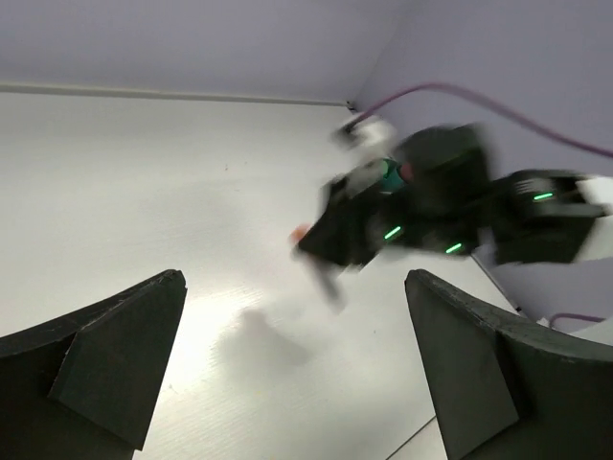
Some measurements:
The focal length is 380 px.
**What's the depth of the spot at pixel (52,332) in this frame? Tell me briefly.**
I'd say 85 mm.

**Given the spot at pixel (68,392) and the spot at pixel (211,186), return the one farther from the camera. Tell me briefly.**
The spot at pixel (211,186) is deeper.

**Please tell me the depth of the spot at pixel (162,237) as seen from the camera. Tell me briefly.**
514 mm.

